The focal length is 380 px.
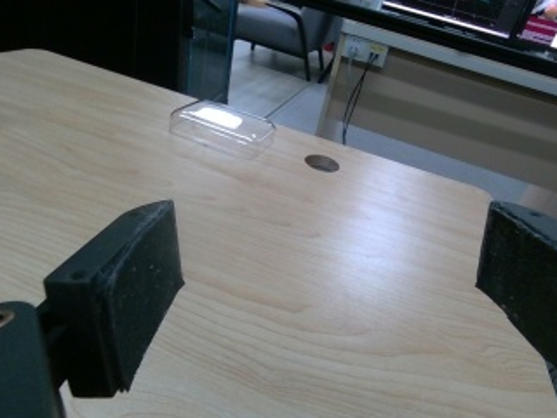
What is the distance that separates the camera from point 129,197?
14.94 inches

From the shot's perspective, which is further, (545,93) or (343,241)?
(545,93)

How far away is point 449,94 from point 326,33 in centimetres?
111.5

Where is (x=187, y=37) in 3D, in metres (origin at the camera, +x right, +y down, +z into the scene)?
(-0.258, -0.490, 1.100)

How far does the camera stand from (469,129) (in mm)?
1196

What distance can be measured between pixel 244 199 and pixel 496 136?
1102mm

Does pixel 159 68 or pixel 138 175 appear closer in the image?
pixel 138 175

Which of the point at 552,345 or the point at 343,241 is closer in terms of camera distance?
the point at 552,345

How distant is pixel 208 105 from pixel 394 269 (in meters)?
0.364

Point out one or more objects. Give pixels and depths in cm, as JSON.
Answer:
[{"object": "table", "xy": [307, 253], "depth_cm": 34.9}]

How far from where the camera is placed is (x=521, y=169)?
1204 millimetres

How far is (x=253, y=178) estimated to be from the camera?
0.446 m

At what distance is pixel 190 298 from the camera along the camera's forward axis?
28.5 cm

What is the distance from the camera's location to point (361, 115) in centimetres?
128.2

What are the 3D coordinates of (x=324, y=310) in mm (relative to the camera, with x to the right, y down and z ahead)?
(36, 80, 294)

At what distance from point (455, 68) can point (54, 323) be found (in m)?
1.298

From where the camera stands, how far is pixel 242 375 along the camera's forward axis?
240 mm

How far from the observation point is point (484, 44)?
3.526ft
